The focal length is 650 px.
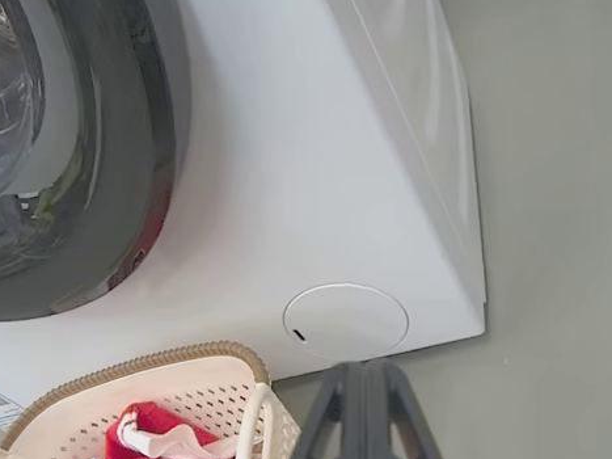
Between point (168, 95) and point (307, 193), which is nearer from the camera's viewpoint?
point (168, 95)

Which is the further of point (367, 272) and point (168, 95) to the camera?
point (367, 272)

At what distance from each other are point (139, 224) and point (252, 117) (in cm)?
10.0

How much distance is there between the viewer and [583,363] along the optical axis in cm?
46.7

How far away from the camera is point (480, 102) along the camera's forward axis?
757 millimetres

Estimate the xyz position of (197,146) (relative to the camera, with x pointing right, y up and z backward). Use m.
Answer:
(-0.067, 0.052, -0.411)

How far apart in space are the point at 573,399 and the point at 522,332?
77mm

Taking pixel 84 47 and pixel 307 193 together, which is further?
pixel 307 193

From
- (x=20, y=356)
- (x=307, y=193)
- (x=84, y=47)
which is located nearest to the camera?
(x=84, y=47)

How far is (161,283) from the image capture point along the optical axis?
512mm

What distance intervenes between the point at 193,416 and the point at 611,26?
63.0cm

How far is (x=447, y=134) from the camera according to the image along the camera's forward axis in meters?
0.55

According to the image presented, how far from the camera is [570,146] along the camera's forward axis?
2.082ft

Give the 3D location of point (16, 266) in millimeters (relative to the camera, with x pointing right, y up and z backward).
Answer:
(-206, -27, -469)

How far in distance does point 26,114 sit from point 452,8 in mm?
697

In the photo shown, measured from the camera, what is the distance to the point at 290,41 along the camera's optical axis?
35.4 cm

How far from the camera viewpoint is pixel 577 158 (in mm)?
621

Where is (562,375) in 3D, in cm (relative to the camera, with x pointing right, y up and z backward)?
(19.6, -11.0, -46.8)

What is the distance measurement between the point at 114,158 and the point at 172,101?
5.8 cm

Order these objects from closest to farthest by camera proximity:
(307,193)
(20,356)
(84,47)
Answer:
1. (84,47)
2. (307,193)
3. (20,356)

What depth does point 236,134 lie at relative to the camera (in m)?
0.40

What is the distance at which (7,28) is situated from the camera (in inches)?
15.13

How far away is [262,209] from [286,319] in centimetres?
12.1
